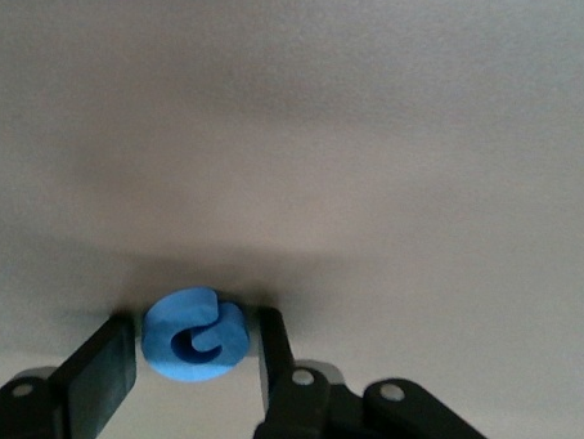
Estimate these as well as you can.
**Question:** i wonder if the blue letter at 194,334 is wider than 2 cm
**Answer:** Yes

